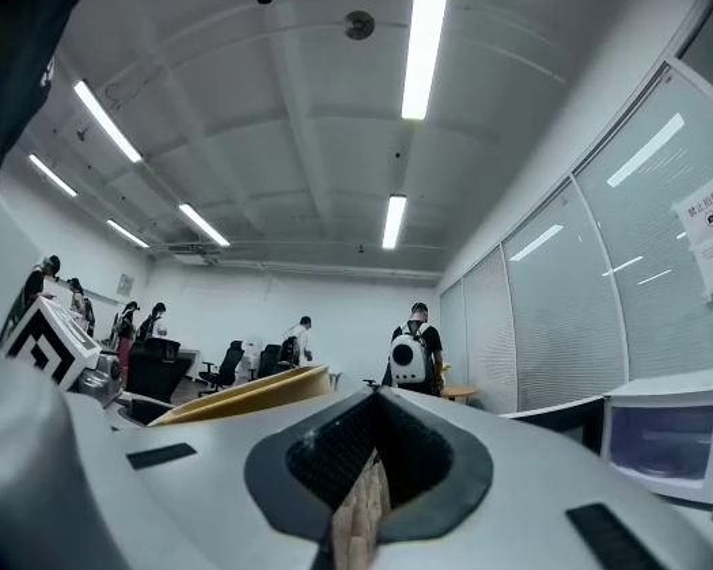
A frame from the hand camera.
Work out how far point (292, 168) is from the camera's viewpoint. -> 287.9 centimeters.
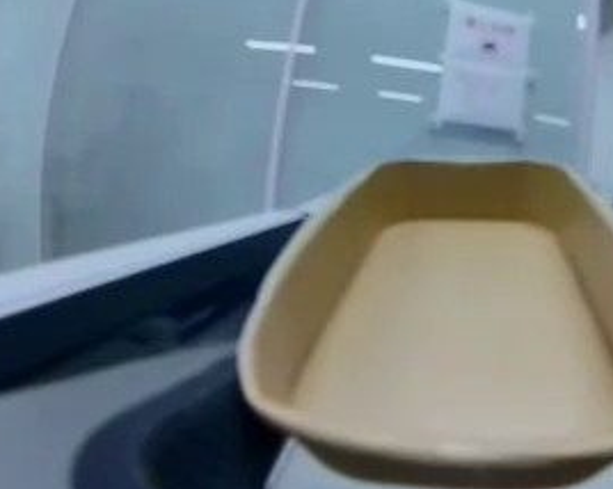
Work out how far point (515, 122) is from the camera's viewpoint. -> 94.9 centimeters.
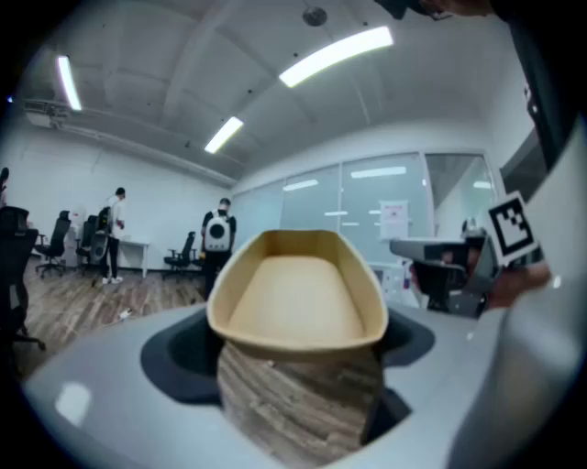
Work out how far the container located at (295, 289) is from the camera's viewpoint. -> 11.8 centimeters.
